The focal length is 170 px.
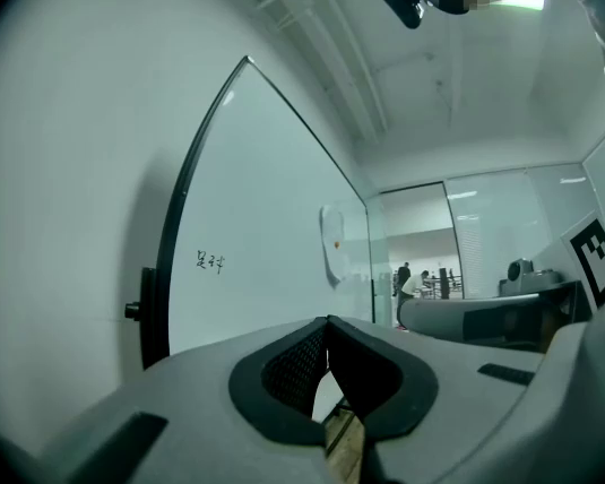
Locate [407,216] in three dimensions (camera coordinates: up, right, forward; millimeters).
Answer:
(355, 1493, 2138)

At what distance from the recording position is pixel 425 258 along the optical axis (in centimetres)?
204.4

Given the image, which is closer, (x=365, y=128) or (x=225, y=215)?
(x=225, y=215)

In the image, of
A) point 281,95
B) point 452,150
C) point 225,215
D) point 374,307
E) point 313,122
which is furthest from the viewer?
point 452,150

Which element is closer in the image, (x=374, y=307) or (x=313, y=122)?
(x=374, y=307)

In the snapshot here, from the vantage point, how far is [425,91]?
4.979ft

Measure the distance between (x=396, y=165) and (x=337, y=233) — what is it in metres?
2.158

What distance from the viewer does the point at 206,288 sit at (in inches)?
9.98

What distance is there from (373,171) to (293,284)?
245.7 centimetres

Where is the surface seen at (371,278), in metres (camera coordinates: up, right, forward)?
(-0.270, 0.493, 1.154)

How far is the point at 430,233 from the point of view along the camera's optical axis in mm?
2018

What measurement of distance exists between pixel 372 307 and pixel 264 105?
127.1cm

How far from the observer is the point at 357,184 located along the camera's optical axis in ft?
6.107

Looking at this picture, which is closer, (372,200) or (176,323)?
(176,323)

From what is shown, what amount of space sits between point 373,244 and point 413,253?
4.221 feet

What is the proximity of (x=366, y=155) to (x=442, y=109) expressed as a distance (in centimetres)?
150.0

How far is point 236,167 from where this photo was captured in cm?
31.8

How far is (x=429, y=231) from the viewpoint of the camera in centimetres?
198.4

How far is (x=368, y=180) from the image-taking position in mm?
2166

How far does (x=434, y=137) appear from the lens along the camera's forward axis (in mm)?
1828

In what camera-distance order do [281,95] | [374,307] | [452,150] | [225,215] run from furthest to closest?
[452,150]
[374,307]
[281,95]
[225,215]

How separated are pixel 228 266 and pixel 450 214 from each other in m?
2.433

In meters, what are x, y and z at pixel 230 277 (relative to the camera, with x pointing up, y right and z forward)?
(-0.063, -0.128, 0.291)
